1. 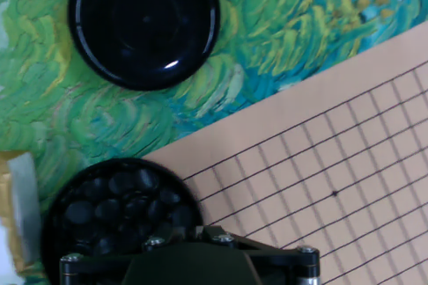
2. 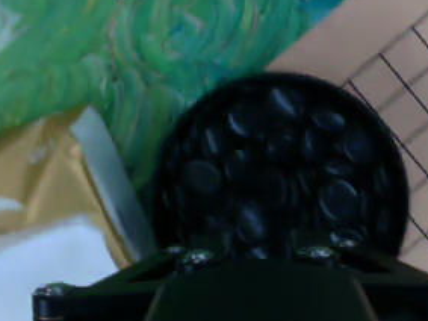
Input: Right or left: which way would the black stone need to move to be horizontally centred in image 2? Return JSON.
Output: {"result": "left"}
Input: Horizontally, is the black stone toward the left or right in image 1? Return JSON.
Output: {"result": "left"}
